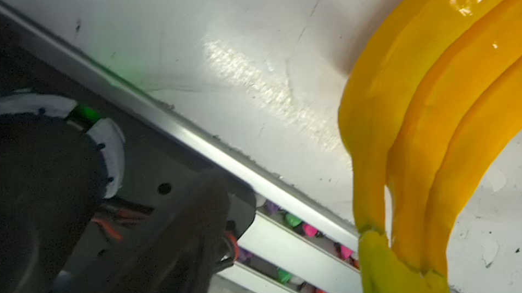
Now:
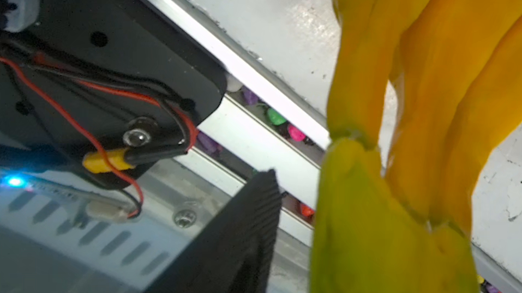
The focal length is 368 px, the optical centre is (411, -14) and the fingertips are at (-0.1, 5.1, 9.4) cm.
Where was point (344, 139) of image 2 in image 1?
[368, 231]
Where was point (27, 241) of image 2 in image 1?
out of view
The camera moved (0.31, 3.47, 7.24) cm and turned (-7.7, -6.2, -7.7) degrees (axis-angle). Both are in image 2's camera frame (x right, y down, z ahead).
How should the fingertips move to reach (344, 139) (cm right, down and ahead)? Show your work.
In image 1: (368, 231)
Lens distortion: small, but non-square pixels can throw off triangulation
Estimated depth: about 7.7 cm
Right of the camera: about -1.4 cm
Down from the camera: about 3.0 cm
From the fingertips = (right, down, depth) - fingertips = (-1.4, 3.0, 7.7) - (-0.1, 5.1, 9.4) = (-1.3, -2.1, -1.7) cm
Between the fingers? no
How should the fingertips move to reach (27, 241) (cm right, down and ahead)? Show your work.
In image 1: out of view, so can't triangulate
Estimated depth: about 16.9 cm
Right of the camera: about -17.7 cm
Down from the camera: about 11.0 cm
From the fingertips = (right, down, depth) - fingertips = (-17.7, 11.0, 16.9) - (-0.1, 5.1, 9.4) = (-17.6, 5.9, 7.5) cm
Between the fingers? no
